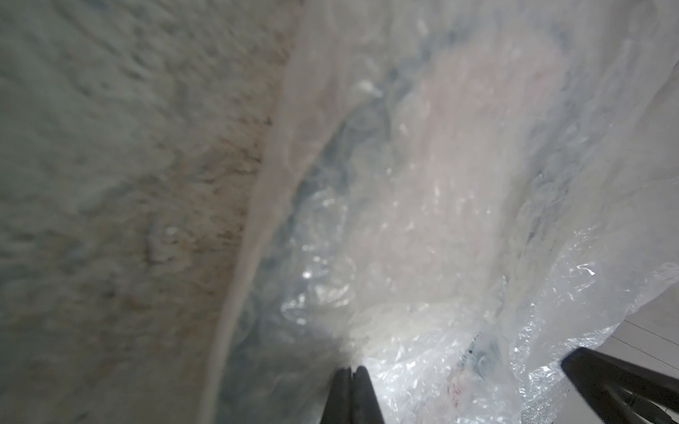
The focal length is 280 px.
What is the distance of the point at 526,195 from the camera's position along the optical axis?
129 millimetres

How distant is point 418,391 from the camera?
131mm

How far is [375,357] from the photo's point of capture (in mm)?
99

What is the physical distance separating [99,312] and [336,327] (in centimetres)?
5.2

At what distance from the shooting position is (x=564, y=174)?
14.8 cm

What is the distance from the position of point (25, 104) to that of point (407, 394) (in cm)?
14.3

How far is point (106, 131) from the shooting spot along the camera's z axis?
0.045m

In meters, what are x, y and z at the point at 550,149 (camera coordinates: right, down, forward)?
(0.099, -0.027, 0.124)

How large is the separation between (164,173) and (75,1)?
23mm

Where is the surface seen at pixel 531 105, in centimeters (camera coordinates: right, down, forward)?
(7.0, -3.6, 9.7)

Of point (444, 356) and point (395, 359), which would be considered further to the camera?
point (444, 356)

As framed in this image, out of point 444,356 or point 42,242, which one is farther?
point 444,356

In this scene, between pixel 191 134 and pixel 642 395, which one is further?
pixel 642 395

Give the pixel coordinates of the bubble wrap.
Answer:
(439,215)

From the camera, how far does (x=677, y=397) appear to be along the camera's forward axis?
0.372 ft

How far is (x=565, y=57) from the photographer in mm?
98

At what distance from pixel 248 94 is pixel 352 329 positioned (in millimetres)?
66

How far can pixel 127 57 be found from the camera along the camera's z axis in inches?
1.73
